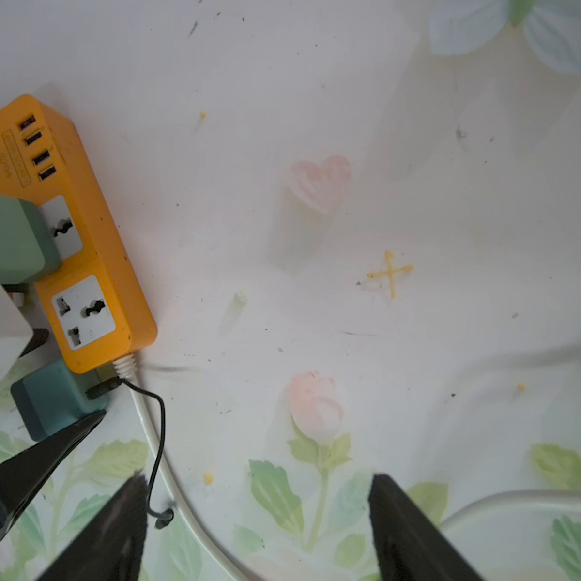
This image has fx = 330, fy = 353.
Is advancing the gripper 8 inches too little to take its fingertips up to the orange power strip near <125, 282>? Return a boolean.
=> false
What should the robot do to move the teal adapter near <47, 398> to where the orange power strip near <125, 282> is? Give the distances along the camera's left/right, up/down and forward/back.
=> right by 2.0 inches / up by 2.8 inches / back by 0.0 inches
